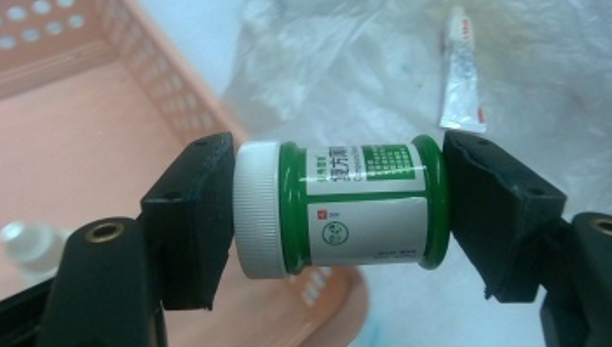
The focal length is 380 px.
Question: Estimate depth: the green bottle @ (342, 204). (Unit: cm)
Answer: I'd say 8.9cm.

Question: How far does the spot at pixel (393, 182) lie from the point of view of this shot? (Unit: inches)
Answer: The camera is 3.5in from the spot at pixel (393, 182).

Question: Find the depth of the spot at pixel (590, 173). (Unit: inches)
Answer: The camera is 10.7in from the spot at pixel (590, 173).

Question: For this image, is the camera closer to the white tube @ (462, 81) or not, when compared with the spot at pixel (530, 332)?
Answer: No.

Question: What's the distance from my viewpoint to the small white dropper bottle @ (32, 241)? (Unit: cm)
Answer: I'd say 13.7cm.

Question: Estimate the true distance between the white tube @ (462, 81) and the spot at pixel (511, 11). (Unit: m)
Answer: Roughly 0.127m in a straight line.

